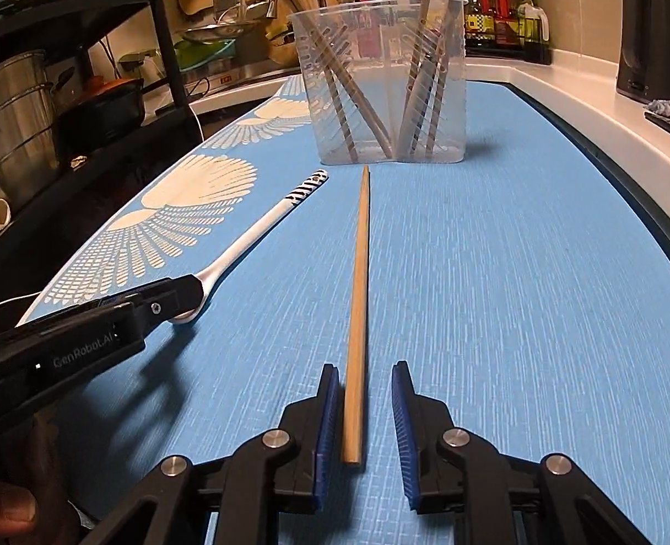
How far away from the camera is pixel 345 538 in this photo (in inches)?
3.28

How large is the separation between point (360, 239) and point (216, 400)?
0.12 meters

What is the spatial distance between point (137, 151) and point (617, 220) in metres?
0.89

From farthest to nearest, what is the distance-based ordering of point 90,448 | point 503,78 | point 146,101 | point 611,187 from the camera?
point 146,101, point 503,78, point 611,187, point 90,448

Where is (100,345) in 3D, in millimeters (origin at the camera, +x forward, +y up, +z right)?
(102, -25, -88)

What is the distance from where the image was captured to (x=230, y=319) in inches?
6.82

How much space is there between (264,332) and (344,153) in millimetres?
218

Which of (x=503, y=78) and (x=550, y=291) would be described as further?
(x=503, y=78)

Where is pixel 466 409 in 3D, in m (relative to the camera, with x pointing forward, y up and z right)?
(0.113, -0.051, 0.049)

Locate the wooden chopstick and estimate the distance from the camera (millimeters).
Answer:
(358, 285), 169 millimeters

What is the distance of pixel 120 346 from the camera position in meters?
0.11

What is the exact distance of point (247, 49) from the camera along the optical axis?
3.750 ft

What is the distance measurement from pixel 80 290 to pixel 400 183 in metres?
0.29

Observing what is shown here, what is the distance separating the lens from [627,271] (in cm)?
14.4

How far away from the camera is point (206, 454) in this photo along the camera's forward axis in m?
0.11

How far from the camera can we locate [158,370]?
15.3 cm

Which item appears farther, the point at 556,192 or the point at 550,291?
the point at 556,192

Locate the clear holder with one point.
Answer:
(381, 86)

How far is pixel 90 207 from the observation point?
608 millimetres
